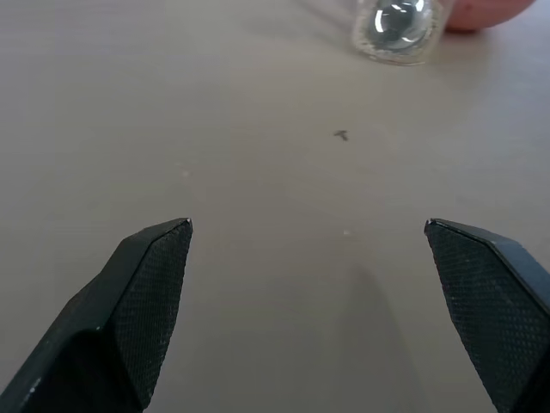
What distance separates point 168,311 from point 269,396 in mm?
30

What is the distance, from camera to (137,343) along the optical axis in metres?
0.065

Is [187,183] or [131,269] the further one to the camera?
[187,183]

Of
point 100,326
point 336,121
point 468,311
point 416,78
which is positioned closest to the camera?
point 100,326

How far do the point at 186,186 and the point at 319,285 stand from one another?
6.4 cm

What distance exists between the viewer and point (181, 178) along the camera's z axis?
0.136 meters

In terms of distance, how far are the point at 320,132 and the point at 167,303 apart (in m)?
0.117

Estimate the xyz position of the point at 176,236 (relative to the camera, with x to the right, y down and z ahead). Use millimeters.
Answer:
(-26, 8, 89)

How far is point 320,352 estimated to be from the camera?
0.308ft

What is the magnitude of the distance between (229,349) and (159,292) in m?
0.023

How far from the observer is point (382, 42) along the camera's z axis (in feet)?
0.794

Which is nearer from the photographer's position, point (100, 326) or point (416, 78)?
point (100, 326)

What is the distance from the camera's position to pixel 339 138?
165 mm

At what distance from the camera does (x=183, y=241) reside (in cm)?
9.4

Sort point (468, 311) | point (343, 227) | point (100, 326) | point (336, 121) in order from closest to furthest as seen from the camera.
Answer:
point (100, 326), point (468, 311), point (343, 227), point (336, 121)

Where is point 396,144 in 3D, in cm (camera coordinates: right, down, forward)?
(6.0, -3.1, 16.6)

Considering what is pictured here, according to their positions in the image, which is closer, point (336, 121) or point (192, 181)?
point (192, 181)

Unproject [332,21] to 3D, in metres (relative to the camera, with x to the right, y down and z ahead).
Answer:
(0.046, -0.149, 0.269)

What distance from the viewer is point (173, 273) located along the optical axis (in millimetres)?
83

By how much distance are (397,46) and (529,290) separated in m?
0.226

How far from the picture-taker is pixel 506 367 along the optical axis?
6.5 centimetres

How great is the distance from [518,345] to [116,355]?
0.073 m

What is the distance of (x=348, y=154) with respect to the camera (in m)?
0.157
